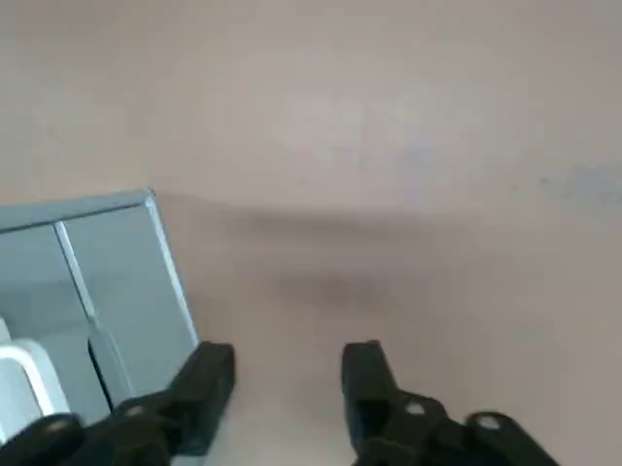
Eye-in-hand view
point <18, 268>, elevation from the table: 21.3 cm
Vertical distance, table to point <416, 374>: 0.0 cm
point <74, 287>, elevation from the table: 17.0 cm
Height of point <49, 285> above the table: 19.3 cm
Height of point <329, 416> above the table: 0.0 cm
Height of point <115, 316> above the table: 13.5 cm
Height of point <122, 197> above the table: 6.6 cm
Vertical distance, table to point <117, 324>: 13.5 cm
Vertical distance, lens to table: 46.7 cm
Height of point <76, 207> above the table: 13.9 cm
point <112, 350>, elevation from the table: 15.3 cm
